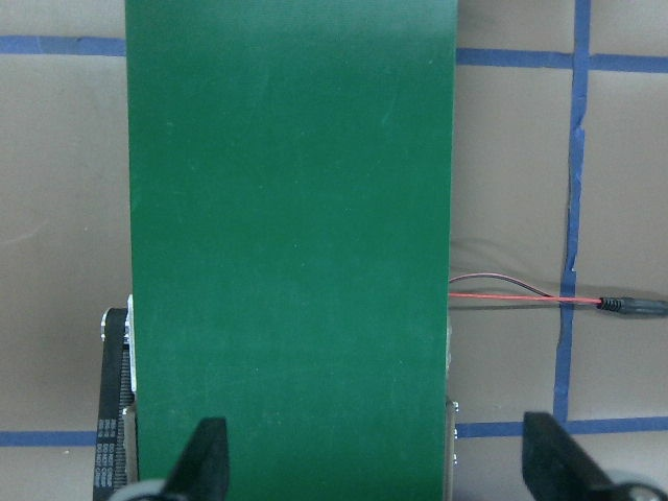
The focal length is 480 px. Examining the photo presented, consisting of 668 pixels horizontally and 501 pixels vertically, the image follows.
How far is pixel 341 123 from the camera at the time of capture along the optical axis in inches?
8.72

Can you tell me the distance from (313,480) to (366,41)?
0.695ft

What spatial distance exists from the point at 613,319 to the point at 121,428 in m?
0.301

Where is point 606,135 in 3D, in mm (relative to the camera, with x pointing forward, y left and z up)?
(303, -168, 70)

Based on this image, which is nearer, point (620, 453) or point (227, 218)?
point (227, 218)

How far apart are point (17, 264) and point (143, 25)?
0.171m

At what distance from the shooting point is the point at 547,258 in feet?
1.011

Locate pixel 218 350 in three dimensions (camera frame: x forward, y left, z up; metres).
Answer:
(0.228, 0.058, -0.049)

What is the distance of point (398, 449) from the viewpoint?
23.9cm

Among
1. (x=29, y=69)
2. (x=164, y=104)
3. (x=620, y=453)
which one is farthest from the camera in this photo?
(x=620, y=453)

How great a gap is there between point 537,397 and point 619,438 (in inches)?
2.61

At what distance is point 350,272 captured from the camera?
0.229m

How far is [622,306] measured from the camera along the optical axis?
0.308 m

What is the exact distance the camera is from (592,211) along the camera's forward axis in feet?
1.006

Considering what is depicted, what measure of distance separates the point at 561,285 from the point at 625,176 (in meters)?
0.080

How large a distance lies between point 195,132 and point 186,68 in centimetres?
2.8

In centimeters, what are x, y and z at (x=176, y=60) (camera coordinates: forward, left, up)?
(21.4, 7.2, 8.3)

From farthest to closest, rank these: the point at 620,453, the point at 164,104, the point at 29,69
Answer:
the point at 620,453, the point at 29,69, the point at 164,104

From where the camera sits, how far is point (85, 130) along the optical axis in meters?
0.284

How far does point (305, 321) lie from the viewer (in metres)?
0.230

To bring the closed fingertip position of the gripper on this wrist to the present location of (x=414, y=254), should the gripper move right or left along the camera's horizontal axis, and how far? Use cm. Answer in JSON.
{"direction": "right", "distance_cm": 2.5}

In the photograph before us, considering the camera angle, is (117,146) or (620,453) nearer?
(117,146)

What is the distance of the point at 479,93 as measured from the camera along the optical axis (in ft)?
0.970

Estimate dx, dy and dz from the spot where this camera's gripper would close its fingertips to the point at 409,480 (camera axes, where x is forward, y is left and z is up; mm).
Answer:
(81, -24, -57)

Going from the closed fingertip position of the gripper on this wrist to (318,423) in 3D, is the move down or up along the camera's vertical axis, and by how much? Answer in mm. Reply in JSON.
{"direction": "down", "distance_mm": 26}

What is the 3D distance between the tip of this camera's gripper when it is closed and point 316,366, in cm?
7.6
